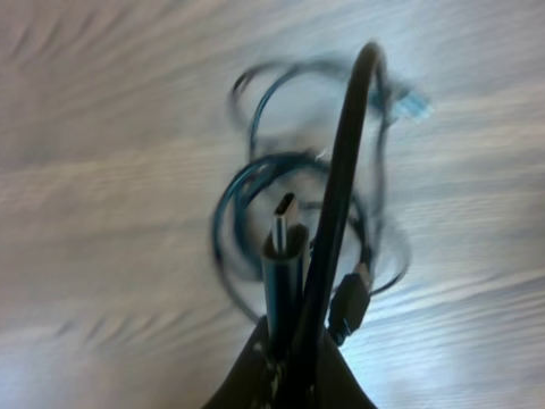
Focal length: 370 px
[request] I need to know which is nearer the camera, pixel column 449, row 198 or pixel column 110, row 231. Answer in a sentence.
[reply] That would be pixel column 449, row 198.
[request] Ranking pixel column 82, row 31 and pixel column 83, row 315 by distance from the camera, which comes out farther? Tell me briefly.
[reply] Farther: pixel column 83, row 315
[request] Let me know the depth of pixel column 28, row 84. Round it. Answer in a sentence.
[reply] The depth is 14 in.
